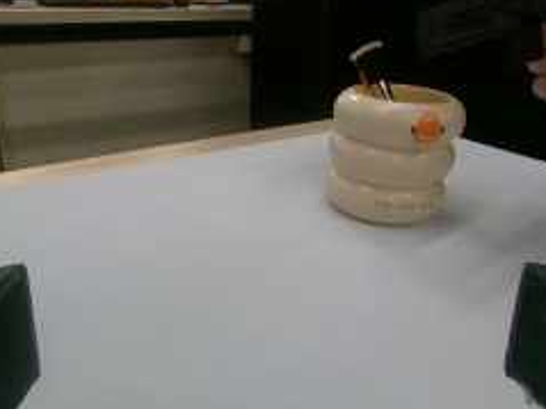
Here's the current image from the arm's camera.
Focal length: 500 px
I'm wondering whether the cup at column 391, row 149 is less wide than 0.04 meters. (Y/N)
N.
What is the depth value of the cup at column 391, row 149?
Roughly 0.379 meters.
